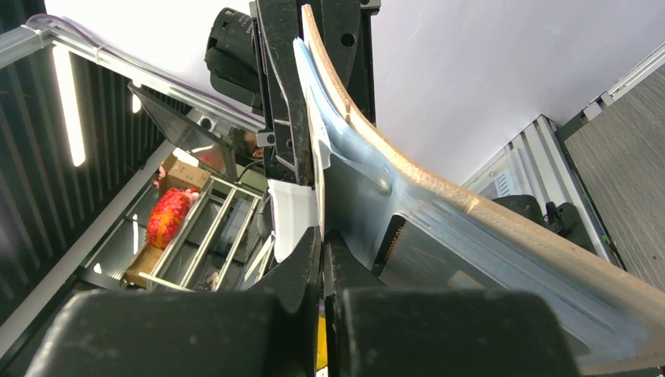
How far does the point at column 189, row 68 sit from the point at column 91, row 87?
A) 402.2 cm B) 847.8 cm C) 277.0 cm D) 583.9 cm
C

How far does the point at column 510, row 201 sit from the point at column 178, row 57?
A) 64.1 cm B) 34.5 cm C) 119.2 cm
A

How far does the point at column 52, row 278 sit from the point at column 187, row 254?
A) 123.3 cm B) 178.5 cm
A

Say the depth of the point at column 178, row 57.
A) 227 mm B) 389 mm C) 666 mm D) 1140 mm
C

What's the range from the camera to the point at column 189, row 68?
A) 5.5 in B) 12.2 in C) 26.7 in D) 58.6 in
C

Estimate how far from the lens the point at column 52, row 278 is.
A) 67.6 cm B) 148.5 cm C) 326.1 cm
C

